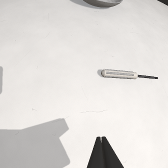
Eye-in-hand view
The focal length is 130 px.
Test item: indicate whether the screwdriver located at column 123, row 74 is located left or right of the gripper.
Right, that's it.
Approach-axis distance from fingertips to the screwdriver located at column 123, row 74, please.
Close to 10.2 cm.
